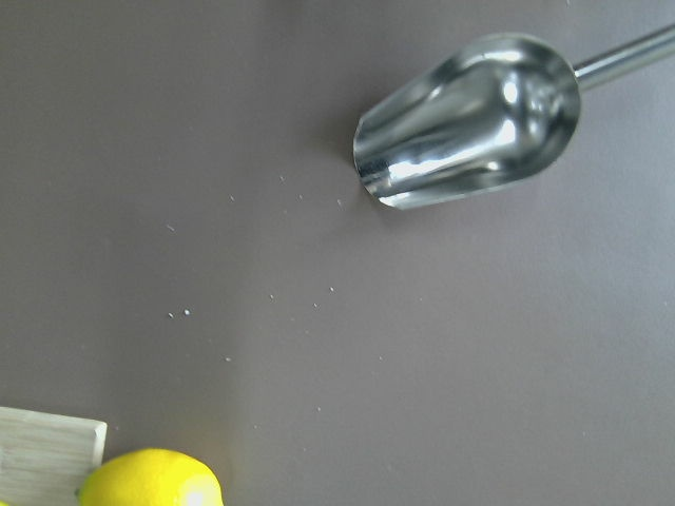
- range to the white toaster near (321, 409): not found
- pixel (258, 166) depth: 34.7 cm
